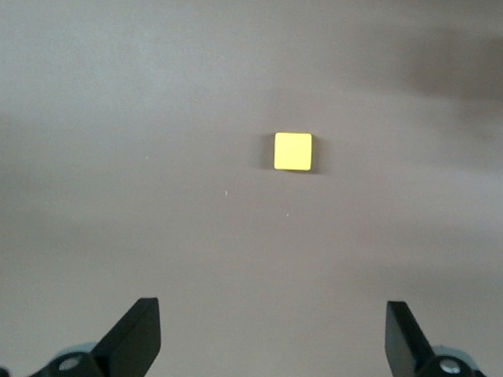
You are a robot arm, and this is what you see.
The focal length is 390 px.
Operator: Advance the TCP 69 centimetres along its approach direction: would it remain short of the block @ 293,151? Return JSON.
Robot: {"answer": false}
